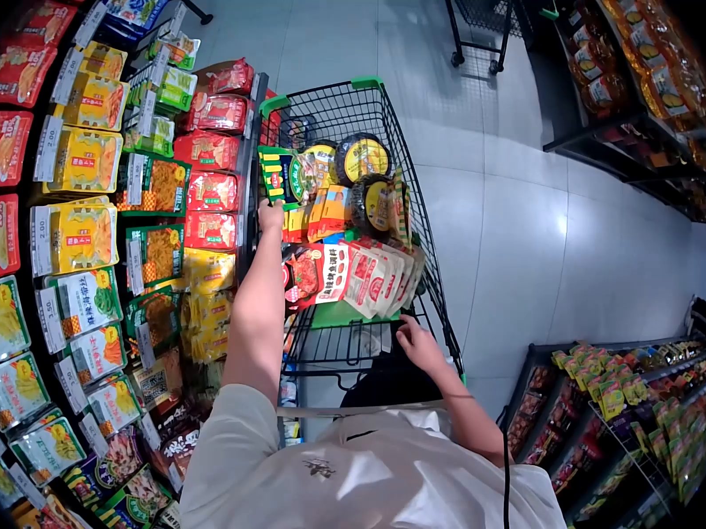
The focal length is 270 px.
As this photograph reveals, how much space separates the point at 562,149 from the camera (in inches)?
53.09

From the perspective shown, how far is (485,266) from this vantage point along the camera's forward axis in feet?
4.923

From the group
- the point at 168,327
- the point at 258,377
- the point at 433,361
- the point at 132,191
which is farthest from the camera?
the point at 168,327

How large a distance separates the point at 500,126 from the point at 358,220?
51.27 inches

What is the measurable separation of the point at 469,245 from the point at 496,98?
1.030 m

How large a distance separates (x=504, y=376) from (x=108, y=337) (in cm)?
218.7

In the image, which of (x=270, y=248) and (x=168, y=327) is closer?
(x=270, y=248)

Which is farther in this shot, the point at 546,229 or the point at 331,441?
the point at 546,229

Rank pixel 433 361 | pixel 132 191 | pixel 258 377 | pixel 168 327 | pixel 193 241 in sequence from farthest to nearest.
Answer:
1. pixel 193 241
2. pixel 168 327
3. pixel 433 361
4. pixel 132 191
5. pixel 258 377

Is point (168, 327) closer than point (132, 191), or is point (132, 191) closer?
point (132, 191)

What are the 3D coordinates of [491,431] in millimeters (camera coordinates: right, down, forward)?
(262, 308, 387)

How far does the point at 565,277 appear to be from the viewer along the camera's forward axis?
5.048 feet

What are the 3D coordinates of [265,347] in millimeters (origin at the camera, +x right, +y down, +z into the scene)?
(-120, 114, 349)

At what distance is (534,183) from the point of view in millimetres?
1426

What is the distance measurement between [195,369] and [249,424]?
32.45 inches

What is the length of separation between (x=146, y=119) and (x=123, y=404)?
627 millimetres

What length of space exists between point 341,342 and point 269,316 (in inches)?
43.91

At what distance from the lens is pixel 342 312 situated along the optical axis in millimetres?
819

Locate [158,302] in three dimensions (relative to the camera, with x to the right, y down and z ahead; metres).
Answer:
(-0.523, 0.099, 0.591)

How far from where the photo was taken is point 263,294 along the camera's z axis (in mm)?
437

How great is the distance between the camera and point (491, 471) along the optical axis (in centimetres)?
23.7

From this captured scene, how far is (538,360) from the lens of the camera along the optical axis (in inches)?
56.56

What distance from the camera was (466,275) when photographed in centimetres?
151.9
